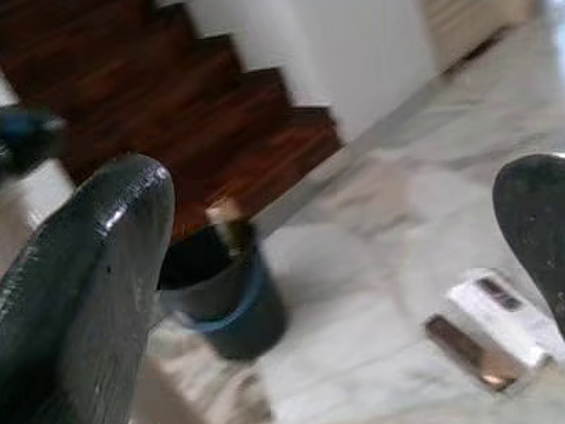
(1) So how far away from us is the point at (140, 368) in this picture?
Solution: About 8.2 centimetres
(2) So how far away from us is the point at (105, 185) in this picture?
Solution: About 8.4 centimetres
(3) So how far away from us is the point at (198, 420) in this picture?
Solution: About 21.6 centimetres
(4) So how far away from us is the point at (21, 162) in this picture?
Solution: About 18.1 centimetres
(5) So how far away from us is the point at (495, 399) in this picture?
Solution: About 102.9 centimetres
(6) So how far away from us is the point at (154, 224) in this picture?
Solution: About 9.1 centimetres
